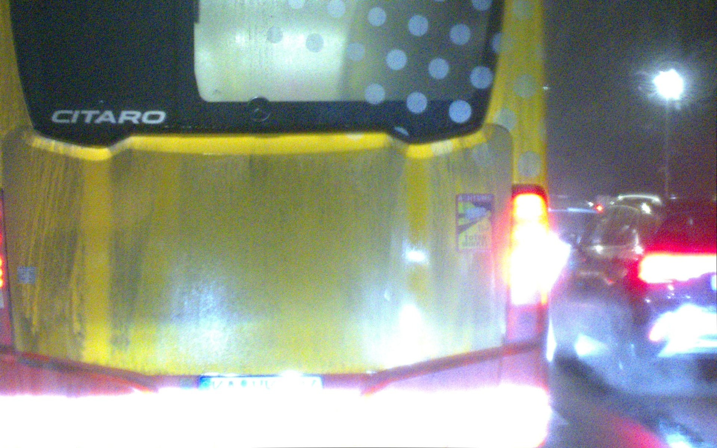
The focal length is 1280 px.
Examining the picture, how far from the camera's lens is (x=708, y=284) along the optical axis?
32.7 ft

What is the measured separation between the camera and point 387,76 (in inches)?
213

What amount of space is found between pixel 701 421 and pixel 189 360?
17.4 ft

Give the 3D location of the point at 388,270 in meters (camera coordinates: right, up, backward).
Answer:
(0.13, -0.21, -5.40)

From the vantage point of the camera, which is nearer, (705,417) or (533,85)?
(533,85)

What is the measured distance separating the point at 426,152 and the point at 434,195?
0.19 meters

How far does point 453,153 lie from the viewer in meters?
5.39

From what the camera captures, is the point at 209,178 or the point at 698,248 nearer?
the point at 209,178

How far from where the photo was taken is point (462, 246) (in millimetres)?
5421

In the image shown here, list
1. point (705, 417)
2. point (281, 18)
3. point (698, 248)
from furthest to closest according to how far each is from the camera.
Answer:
1. point (698, 248)
2. point (705, 417)
3. point (281, 18)

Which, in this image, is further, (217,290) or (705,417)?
(705,417)

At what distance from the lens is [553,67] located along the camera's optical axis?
542 cm

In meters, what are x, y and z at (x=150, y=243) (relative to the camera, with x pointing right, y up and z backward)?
(-0.86, -0.10, -5.37)

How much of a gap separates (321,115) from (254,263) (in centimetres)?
68

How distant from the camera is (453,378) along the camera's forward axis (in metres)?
5.44

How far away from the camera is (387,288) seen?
5390 millimetres

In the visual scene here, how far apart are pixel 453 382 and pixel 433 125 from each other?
3.55ft

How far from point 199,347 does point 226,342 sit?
0.11 m

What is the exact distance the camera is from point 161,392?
17.8 feet

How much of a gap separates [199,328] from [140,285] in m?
0.30

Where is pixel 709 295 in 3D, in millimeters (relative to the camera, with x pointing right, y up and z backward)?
(2760, -588, -9998)

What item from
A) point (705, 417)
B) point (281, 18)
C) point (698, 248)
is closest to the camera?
point (281, 18)

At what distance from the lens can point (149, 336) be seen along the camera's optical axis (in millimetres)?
5359
